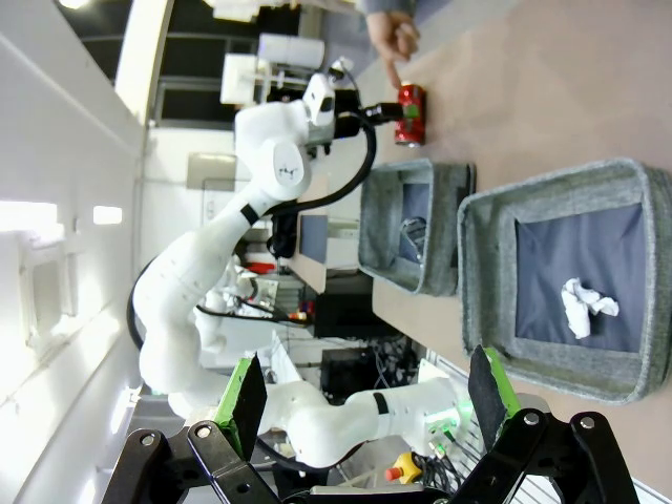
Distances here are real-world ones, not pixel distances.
- How far off is point (592, 55) from point (155, 58)? Tell me briefly.
- roughly 5.60 metres
- Distance to point (405, 344) exceeds distance to point (572, 324) by how much? Answer in a sentence.
- Point (405, 344) is farther by 2.20 metres.
- Give the depth of point (155, 58) relative to the camera. Tell me briefly.
- Maybe 4.40 metres.
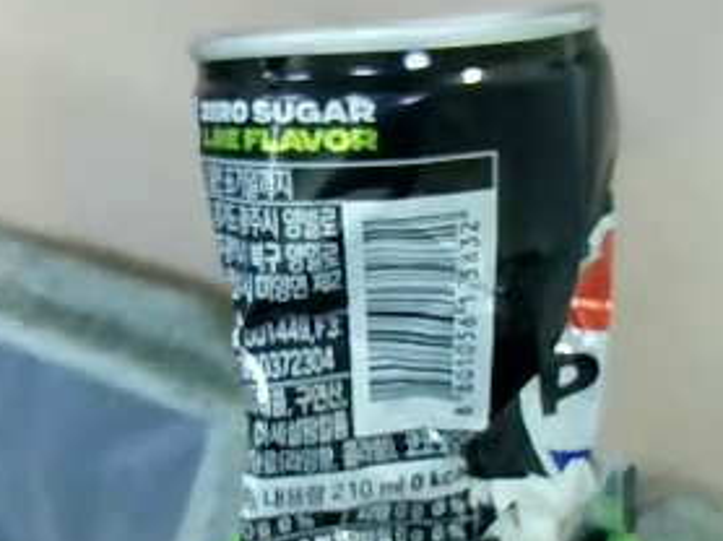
- How far off is point (474, 435) from point (274, 110)? Tell me briefly.
- roughly 0.04 metres
- Give the depth of point (118, 22) relative to the camera. Tell me briefly.
- Maybe 0.33 metres.
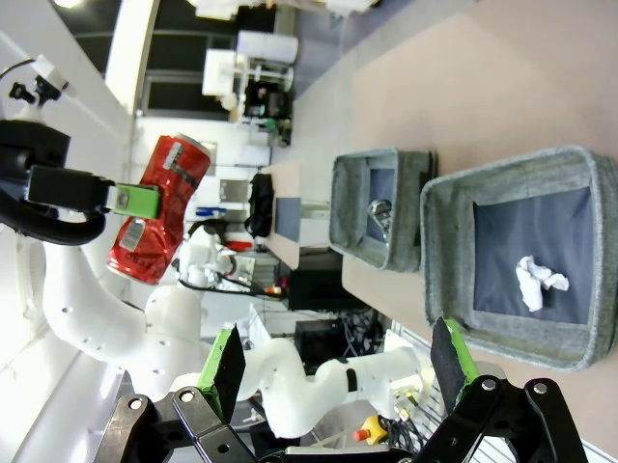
- How far off is point (284, 353) from point (319, 301)? Tell me briefly.
- roughly 1.21 metres
- Give the depth of point (319, 301) relative to the camera. Tell me briefly.
- Maybe 1.96 metres.
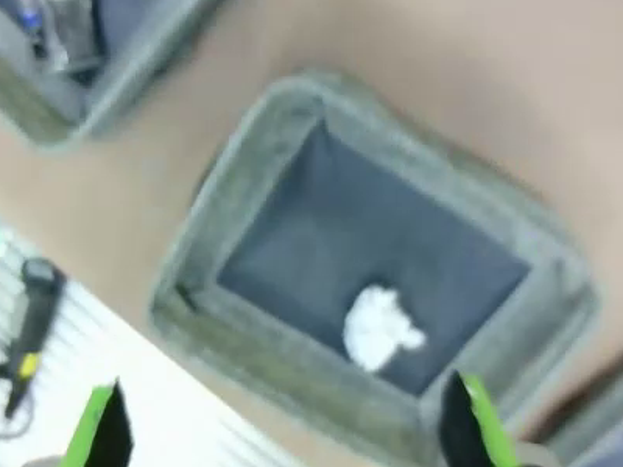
- How far off is point (278, 63) from point (427, 405)? Tell me briefly.
- roughly 0.31 metres
- Give the depth of point (439, 360) relative to the camera. Tell me briefly.
- Maybe 0.46 metres.
